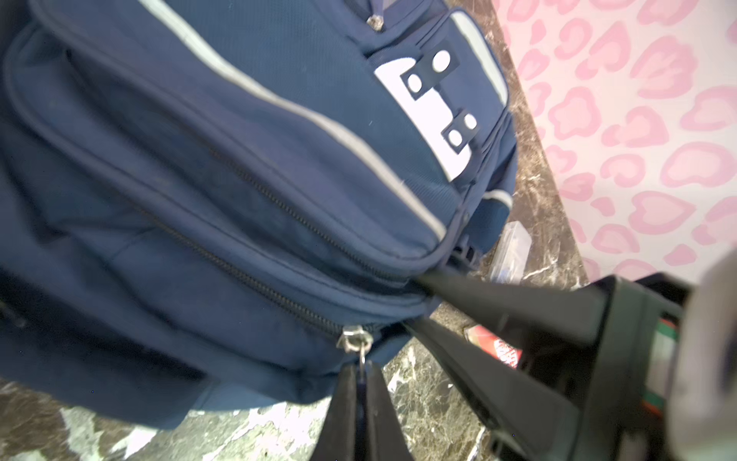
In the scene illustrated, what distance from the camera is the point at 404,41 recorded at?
22.9 centimetres

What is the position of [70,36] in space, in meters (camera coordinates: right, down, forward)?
(-0.104, -0.065, 0.093)

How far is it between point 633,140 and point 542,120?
0.15 m

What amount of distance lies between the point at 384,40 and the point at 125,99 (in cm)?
19.6

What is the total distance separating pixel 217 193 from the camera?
0.10 m

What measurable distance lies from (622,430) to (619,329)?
0.03 m

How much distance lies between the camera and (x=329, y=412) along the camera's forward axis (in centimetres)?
7.1

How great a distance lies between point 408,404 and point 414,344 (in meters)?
0.05

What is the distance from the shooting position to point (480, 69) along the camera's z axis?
25.6cm

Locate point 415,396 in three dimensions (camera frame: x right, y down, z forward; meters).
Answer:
(0.054, 0.152, 0.250)

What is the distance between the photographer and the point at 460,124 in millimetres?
232

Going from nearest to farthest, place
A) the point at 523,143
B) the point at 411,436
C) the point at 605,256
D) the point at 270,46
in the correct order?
1. the point at 270,46
2. the point at 411,436
3. the point at 523,143
4. the point at 605,256

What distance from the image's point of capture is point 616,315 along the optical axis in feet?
0.31

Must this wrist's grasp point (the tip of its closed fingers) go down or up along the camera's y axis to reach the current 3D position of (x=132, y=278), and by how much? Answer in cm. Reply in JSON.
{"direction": "up", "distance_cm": 3.2}

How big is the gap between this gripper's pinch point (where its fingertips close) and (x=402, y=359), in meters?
0.18

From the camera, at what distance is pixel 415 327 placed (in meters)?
0.12

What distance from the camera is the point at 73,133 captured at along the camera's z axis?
0.09 meters

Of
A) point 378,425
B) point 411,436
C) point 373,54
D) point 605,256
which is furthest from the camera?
point 605,256

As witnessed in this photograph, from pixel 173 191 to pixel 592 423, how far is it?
0.16 m

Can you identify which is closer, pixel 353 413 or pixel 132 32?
pixel 353 413

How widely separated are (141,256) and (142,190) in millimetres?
32

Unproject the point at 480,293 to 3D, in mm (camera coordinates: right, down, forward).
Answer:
(52, 26, 112)

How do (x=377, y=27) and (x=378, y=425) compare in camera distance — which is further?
(x=377, y=27)

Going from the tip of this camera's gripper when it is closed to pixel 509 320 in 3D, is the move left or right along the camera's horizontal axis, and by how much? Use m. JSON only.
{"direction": "right", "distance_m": 0.063}

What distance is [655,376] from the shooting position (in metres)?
0.08

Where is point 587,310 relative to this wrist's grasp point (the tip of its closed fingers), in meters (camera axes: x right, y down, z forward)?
(0.086, -0.023, 0.002)

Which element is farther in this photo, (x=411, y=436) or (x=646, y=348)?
(x=411, y=436)
